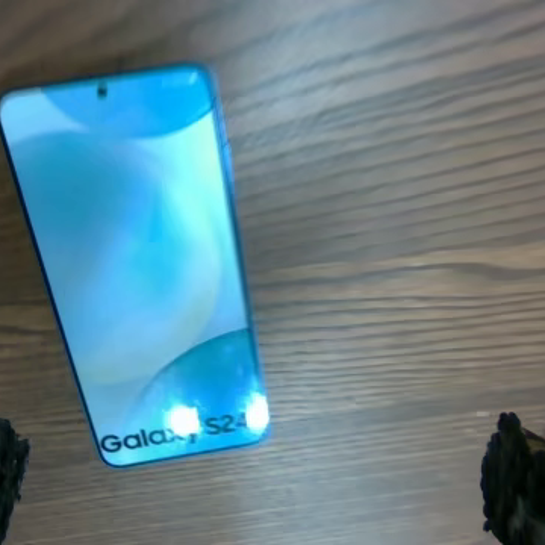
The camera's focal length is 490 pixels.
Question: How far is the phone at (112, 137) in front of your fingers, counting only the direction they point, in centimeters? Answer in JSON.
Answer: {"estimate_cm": 10.0}

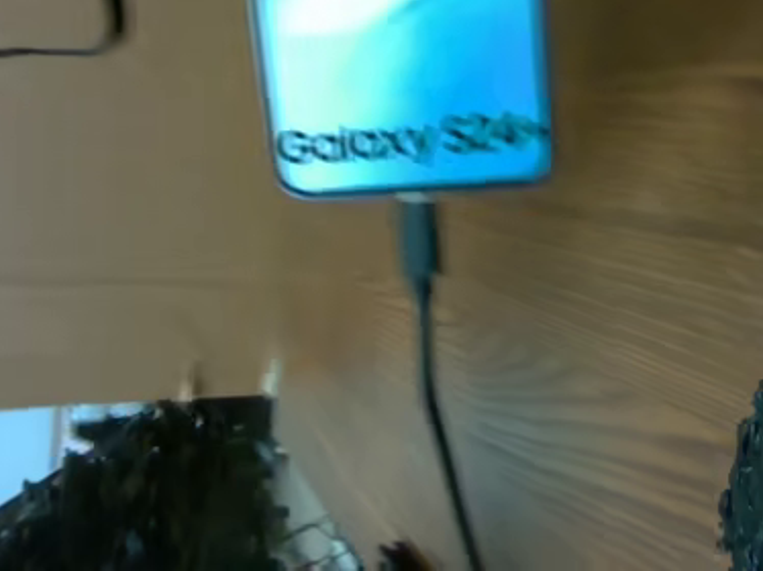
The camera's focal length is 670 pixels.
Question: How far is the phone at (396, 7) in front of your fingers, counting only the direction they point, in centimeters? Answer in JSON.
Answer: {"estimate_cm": 9.6}

